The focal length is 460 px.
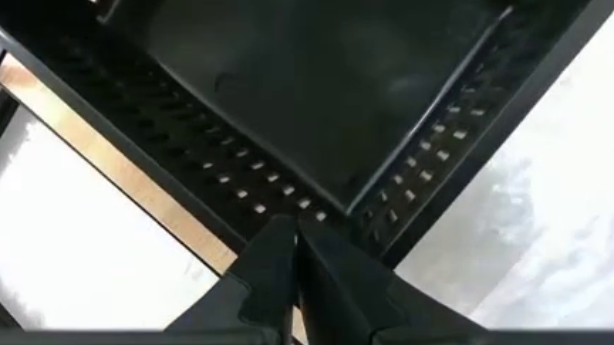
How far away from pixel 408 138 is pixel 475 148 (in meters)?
0.077

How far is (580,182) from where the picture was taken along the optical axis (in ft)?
0.659

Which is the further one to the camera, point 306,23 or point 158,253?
point 158,253

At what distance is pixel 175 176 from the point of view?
13.6 cm

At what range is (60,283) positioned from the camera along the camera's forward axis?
9.82 inches

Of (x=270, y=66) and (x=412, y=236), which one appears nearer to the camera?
(x=412, y=236)

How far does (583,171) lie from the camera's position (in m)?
0.201

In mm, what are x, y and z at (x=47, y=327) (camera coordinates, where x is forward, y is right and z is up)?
(252, -150, -90)

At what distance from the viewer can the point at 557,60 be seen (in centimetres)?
11.8

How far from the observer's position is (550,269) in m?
0.204

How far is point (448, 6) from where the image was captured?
0.194 meters

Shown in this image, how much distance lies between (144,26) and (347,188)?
0.403ft

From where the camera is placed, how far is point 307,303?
92 mm

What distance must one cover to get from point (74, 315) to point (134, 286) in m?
0.044

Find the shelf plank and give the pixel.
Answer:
(121, 172)

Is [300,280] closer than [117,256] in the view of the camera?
Yes

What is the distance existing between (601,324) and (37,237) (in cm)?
27.9

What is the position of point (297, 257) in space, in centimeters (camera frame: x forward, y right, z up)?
(9.2, -0.2, -1.7)
